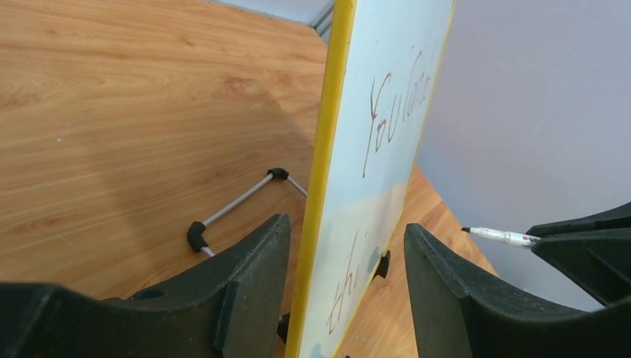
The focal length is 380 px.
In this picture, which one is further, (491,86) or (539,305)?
(491,86)

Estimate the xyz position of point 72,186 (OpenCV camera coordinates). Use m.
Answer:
(-0.160, 0.005, 0.264)

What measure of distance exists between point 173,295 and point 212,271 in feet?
0.060

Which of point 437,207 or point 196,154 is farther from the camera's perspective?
point 437,207

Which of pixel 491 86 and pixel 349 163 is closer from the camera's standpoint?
pixel 349 163

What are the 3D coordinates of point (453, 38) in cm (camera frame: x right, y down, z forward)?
(27.0, -27.5, 73.1)

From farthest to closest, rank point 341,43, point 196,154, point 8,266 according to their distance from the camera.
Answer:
point 196,154
point 8,266
point 341,43

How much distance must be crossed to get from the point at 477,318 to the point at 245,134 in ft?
1.270

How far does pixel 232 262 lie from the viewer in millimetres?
98

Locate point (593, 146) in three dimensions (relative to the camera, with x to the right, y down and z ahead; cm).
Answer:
(50.4, -6.0, 65.3)

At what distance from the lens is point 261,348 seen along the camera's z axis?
10.7 cm

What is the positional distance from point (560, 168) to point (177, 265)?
69.7 cm

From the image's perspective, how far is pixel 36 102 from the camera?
0.282m

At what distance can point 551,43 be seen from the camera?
25.63 inches

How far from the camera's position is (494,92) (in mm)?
715

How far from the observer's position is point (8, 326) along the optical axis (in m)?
0.034

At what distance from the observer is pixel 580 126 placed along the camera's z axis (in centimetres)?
65.6

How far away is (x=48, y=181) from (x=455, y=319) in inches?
10.63

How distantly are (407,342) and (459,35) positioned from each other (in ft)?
1.917

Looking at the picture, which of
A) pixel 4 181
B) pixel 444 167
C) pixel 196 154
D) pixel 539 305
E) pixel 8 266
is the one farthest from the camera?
pixel 444 167

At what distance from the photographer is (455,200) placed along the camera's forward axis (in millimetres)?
797

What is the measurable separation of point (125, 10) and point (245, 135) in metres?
0.175

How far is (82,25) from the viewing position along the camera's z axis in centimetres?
35.4
